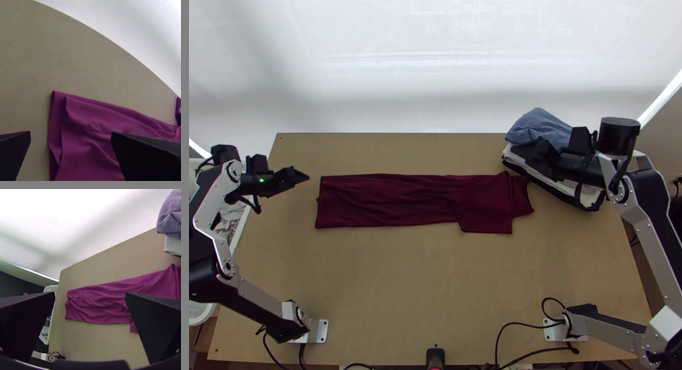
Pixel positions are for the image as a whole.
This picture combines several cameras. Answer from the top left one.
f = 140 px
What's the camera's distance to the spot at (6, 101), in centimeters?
16.6 centimeters.
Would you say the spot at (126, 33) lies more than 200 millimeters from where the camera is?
Yes.
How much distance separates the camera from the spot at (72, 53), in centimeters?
27.0 centimeters.
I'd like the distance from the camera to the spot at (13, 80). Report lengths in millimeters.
180 millimeters.
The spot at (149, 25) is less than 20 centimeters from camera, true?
No.
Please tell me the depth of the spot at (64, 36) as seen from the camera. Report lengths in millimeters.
270 millimeters.
